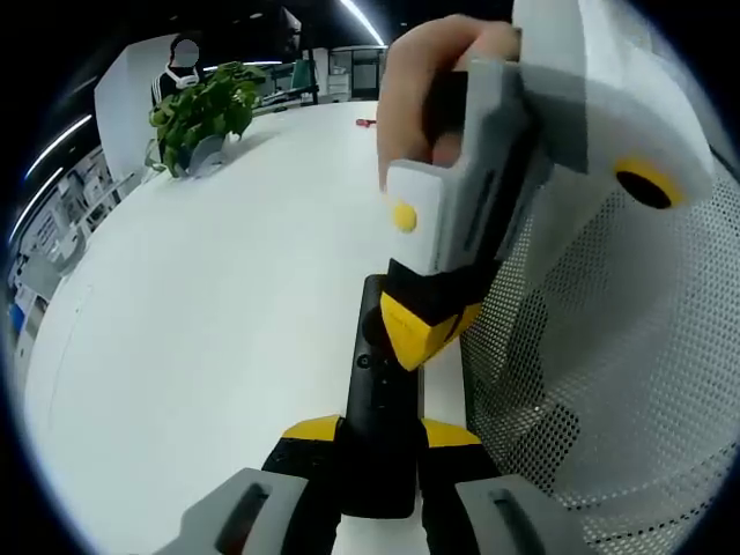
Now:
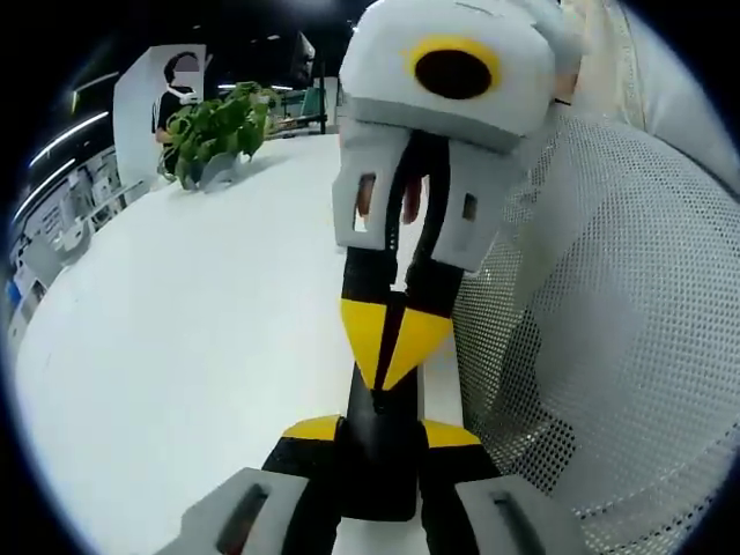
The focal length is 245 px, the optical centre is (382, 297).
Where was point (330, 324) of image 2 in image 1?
[326, 314]
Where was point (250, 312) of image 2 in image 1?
[245, 306]
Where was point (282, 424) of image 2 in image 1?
[282, 426]
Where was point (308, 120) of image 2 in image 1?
[299, 92]
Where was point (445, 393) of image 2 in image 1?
[446, 390]
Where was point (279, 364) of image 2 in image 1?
[277, 361]
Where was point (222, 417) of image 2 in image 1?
[226, 420]
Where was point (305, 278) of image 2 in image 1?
[299, 263]
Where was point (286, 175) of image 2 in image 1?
[277, 151]
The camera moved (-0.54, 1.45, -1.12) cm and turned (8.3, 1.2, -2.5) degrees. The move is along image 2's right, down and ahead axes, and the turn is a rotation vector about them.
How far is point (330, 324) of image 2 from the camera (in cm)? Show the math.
Same point in image 1: (326, 314)
Lens distortion: small
Corrected for the turn = (326, 314) rotated by (-8.3, -1.2, 2.5) degrees = (318, 348)
Disparity in y = 348 − 324 = 24 px
Pixels from centre = 348 − 297 = 51 px
Depth = (focal length × move down − pixels from centre × move ahead) ÷ disparity = (245 × 1.45 − 51 × (-1.12)) ÷ 24 = (355.25 − (-57.12)) ÷ 24 = 412.37 ÷ 24 = 17.2 cm
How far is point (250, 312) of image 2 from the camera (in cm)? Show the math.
Same point in image 1: (245, 306)
Lens distortion: too large to triangulate
Estimated depth ≈ 18.0 cm
